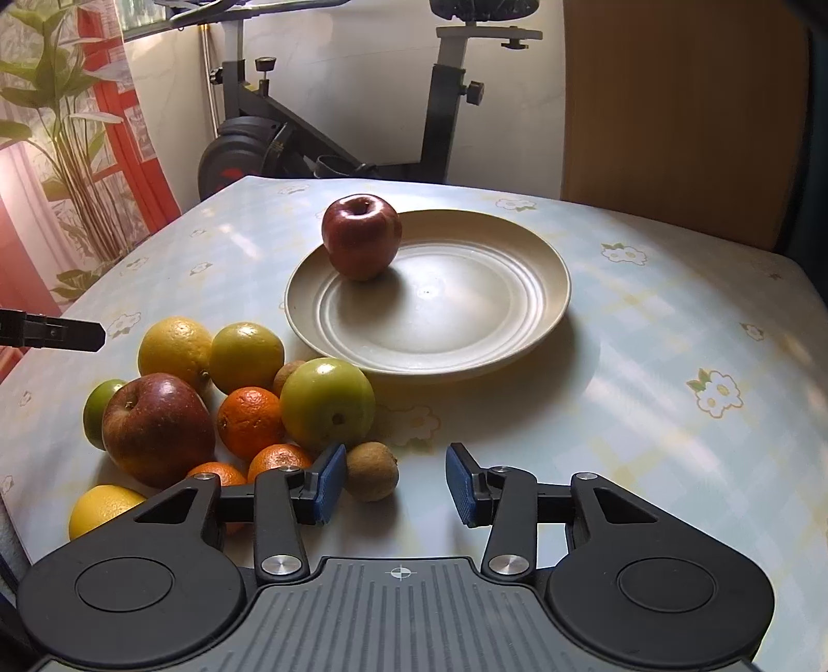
- How wide must the gripper open to fit around the red apple near x=360, y=227? Give it in centimetres. Round it.
- 6 centimeters
- Which is at a greater distance from the camera, the small brown fruit near x=372, y=465 or the red apple near x=360, y=227?
- The red apple
- Distance from camera: which is greater, the green apple near x=329, y=405 or the cream plate near x=472, y=290?
- The cream plate
- What distance is there between the green apple near x=329, y=405 and the red apple near x=360, y=227? Give it in centimetres. Round it.
- 14 centimeters
- How long would a straight line from the small brown fruit near x=372, y=465 to the cream plate near x=472, y=290 be? Give it in centimetres. Round it.
- 16 centimeters
